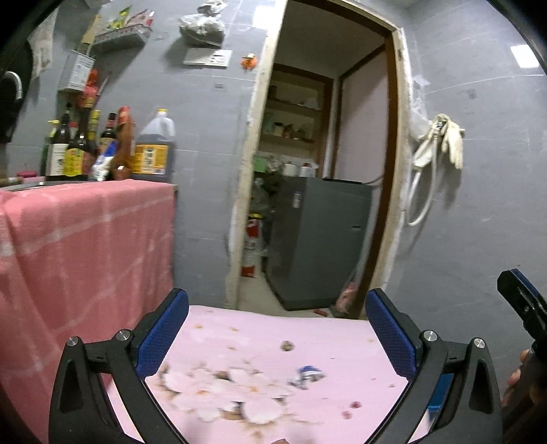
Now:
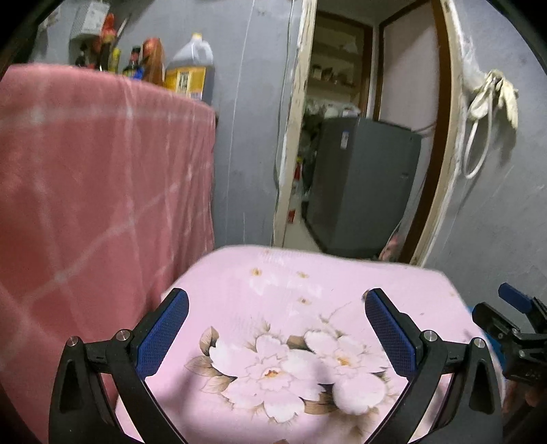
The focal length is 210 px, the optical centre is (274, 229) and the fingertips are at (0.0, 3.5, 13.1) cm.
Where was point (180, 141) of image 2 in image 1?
[143, 224]
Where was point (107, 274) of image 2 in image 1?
[98, 322]
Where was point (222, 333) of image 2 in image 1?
[172, 366]
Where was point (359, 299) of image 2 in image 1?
[278, 348]
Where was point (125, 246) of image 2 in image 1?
[108, 304]
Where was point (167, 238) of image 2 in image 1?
[135, 298]
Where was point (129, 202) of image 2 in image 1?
[109, 276]
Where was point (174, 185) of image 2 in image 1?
[140, 259]
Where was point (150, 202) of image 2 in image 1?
[122, 274]
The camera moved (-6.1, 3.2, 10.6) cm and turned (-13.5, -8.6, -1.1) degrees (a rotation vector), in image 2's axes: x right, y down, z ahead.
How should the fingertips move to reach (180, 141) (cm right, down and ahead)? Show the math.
In image 1: (143, 224)
Lens distortion: too large to triangulate
Depth by eye ≈ 28.0 cm
Right of the camera ≈ -14.6 cm
Down from the camera ≈ -13.7 cm
From the fingertips = (right, down, depth) - fingertips = (-14.6, -13.7, 28.0) - (0.0, 3.5, 13.1) = (-14.6, -17.2, 14.9) cm
Between the fingers? no
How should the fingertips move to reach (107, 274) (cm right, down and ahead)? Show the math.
In image 1: (98, 322)
Lens distortion: too large to triangulate
Depth by eye ≈ 14.3 cm
Right of the camera ≈ -15.3 cm
Down from the camera ≈ 4.1 cm
From the fingertips = (right, down, depth) - fingertips = (-15.3, 4.1, 14.3) - (0.0, 3.5, 13.1) = (-15.3, 0.6, 1.2) cm
Between the fingers? no
